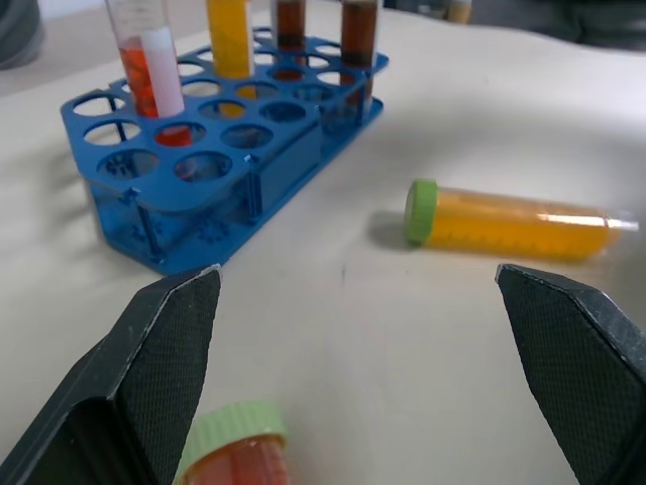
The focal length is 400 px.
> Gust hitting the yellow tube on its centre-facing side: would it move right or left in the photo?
right
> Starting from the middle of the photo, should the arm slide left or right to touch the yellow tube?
right
